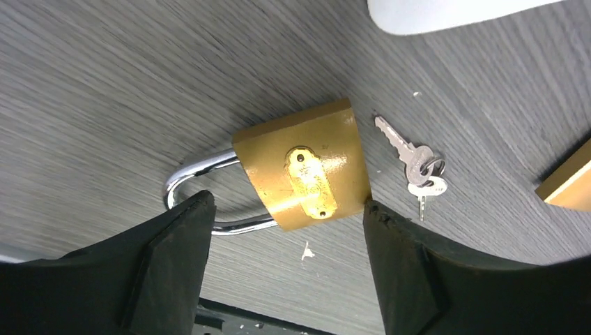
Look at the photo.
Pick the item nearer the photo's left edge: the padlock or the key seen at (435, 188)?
the padlock
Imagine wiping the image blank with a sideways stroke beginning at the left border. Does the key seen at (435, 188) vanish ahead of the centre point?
no
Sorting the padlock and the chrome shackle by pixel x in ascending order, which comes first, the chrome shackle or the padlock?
the chrome shackle
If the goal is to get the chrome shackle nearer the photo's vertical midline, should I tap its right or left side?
left
